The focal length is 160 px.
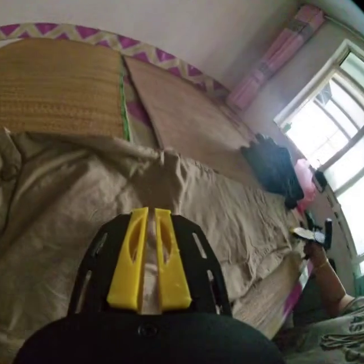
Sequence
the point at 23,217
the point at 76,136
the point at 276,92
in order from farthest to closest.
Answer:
the point at 276,92
the point at 76,136
the point at 23,217

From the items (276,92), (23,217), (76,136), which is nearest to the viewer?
(23,217)

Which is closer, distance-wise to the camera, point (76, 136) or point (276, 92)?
point (76, 136)

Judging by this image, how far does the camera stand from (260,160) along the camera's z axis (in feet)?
3.073

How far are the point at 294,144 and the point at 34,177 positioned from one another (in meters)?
2.396

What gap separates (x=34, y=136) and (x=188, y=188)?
1.261ft

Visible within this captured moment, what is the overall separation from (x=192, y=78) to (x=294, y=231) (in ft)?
7.246

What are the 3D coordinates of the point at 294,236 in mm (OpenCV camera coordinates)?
(703, 292, 825)

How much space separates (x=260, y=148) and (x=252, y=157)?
7.5 centimetres

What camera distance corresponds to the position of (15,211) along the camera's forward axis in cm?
15.6

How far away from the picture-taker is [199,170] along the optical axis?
52.9 cm

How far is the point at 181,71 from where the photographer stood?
76.75 inches

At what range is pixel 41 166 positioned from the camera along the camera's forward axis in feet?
0.707

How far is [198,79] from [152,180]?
2331 mm

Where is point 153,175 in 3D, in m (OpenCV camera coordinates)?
(-0.064, -0.016, 0.358)

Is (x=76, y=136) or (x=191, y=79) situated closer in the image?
(x=76, y=136)

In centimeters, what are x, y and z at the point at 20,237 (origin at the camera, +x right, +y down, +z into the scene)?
(-22.6, 7.0, 14.1)

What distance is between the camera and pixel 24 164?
0.197m

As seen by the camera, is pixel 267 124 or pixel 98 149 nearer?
pixel 98 149

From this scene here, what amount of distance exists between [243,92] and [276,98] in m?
0.474

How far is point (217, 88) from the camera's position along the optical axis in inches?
91.08

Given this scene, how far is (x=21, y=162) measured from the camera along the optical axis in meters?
0.196

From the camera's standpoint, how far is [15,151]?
19.6 cm
